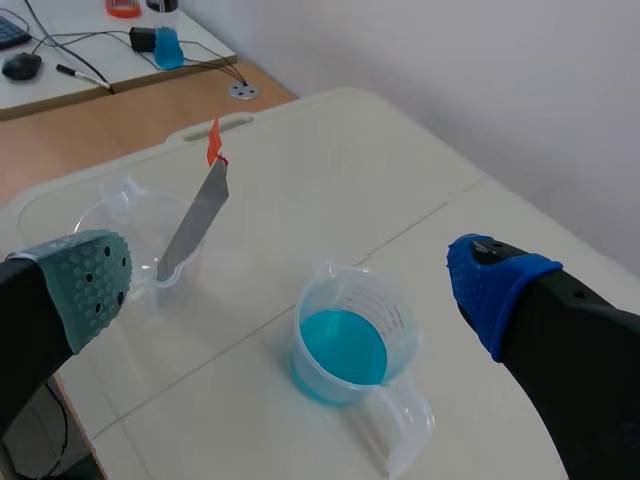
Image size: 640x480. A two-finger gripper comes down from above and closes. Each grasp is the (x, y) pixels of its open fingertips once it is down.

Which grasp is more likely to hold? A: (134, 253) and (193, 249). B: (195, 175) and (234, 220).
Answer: B

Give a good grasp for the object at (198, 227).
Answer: [[186, 200], [245, 193]]

